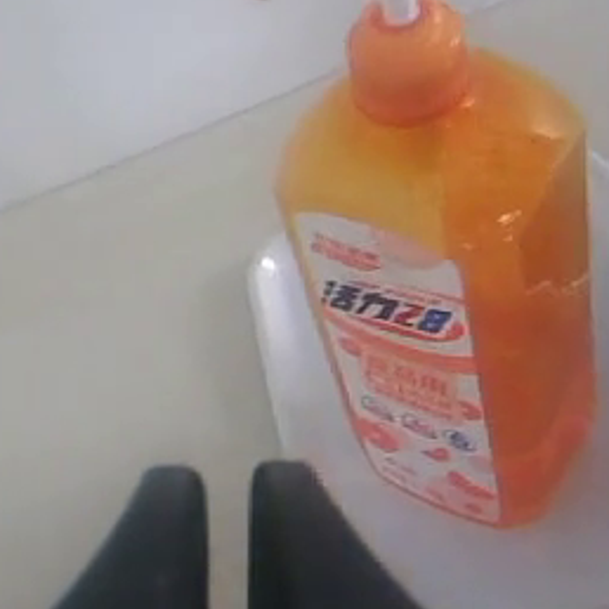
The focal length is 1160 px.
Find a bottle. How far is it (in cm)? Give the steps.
Pixel: (430, 182)
Endpoints: (292, 241), (584, 146)
Size in pixels = √((584 - 292)² + (241 - 146)²) = 307 px
True size ≈ 9.8 cm
Depth = focal length · true size / size in pixels = 1160 · 9.8 / 307 = 37.0 cm
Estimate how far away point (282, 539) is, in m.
0.10
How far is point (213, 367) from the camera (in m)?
0.59
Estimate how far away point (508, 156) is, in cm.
35.9
